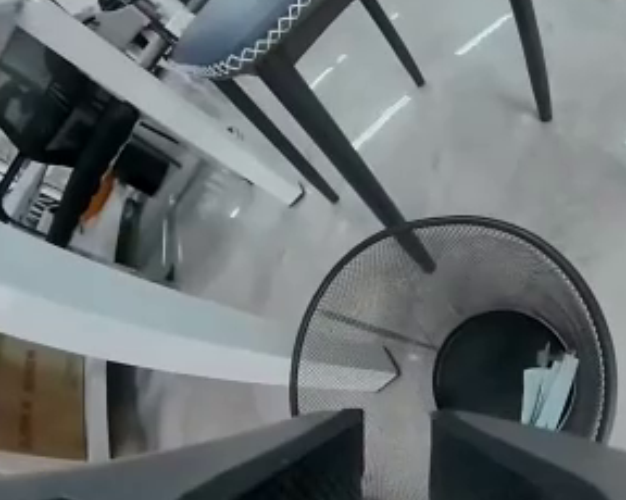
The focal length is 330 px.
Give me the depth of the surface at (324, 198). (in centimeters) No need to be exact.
Roughly 78 cm
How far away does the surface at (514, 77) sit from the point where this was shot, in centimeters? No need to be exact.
Roughly 52 cm
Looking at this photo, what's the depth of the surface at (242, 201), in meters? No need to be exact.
Roughly 1.06 m
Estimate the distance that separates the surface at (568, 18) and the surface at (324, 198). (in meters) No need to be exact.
Roughly 0.69 m
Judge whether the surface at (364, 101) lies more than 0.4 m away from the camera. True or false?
True
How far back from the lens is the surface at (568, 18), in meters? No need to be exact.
Roughly 0.47 m
